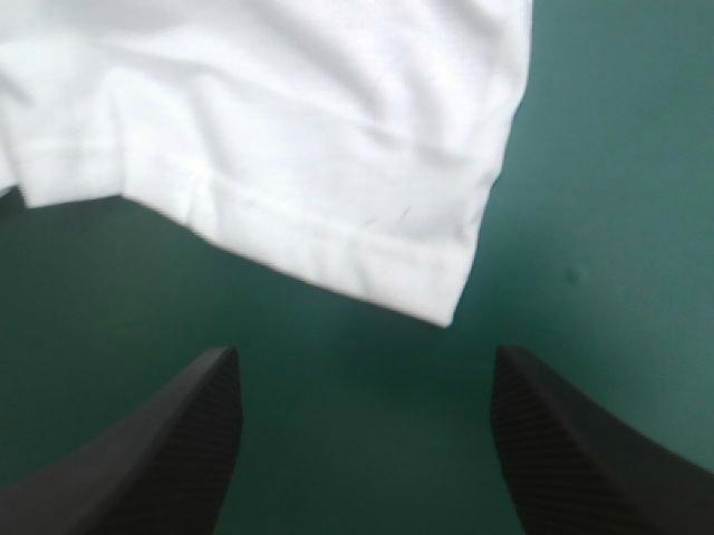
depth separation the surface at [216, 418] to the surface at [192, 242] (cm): 10.0
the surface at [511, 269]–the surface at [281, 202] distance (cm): 8.1
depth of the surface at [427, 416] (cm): 18.1
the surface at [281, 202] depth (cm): 19.5
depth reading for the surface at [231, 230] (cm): 19.9
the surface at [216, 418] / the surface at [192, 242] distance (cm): 11.1
